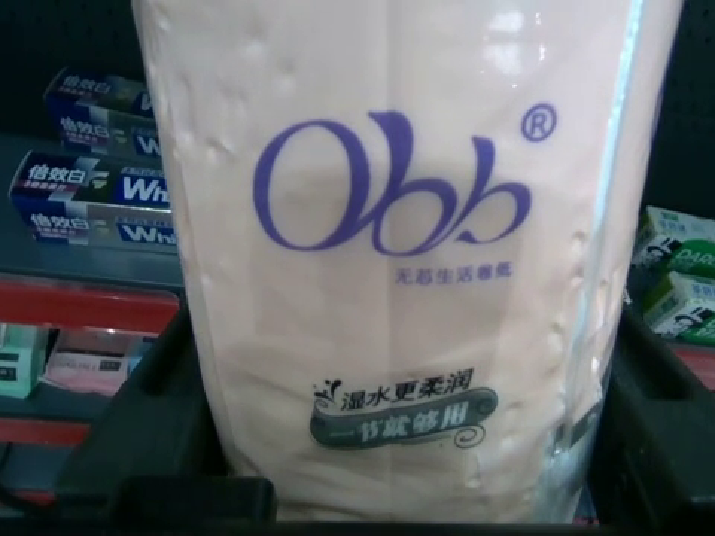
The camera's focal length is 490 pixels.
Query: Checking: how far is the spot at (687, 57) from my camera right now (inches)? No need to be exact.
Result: approximately 20 in
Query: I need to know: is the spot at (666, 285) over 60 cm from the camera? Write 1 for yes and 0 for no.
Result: 0
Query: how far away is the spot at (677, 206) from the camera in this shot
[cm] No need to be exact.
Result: approximately 59 cm
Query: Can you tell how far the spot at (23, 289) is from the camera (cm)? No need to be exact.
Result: approximately 36 cm
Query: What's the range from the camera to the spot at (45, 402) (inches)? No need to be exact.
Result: approximately 28 in
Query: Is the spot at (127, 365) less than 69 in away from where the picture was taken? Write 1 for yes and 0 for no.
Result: 1
